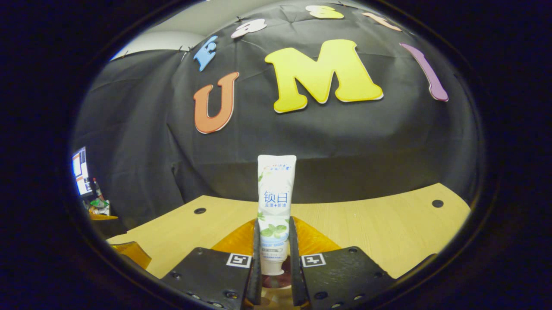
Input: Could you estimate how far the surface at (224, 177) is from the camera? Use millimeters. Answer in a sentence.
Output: The camera is separated from the surface at (224, 177) by 542 millimeters.
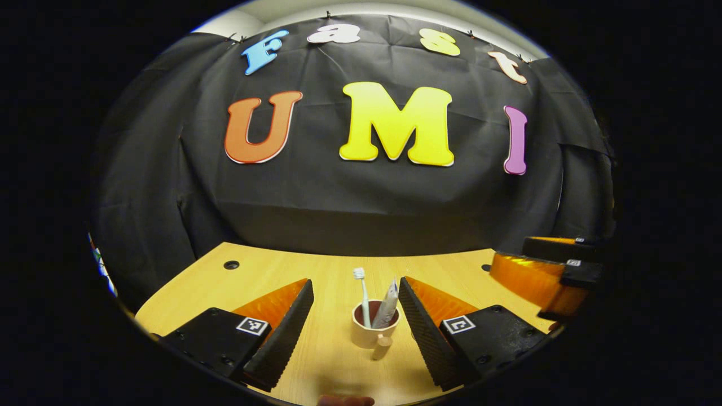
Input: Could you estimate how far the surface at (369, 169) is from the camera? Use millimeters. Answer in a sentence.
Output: The camera is separated from the surface at (369, 169) by 474 millimeters.
